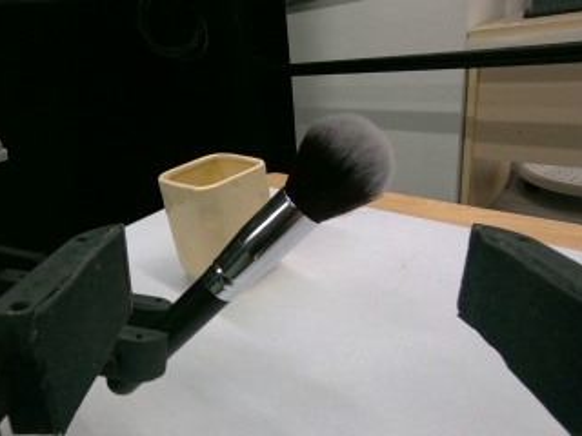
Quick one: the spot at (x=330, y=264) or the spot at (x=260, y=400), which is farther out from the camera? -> The spot at (x=330, y=264)
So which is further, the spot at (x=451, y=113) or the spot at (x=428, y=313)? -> The spot at (x=451, y=113)
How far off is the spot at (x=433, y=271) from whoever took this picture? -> About 0.367 metres
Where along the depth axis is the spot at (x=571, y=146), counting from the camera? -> About 1.251 metres
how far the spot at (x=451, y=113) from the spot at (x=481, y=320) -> About 1.439 metres
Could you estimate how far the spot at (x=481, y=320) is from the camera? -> About 0.094 metres
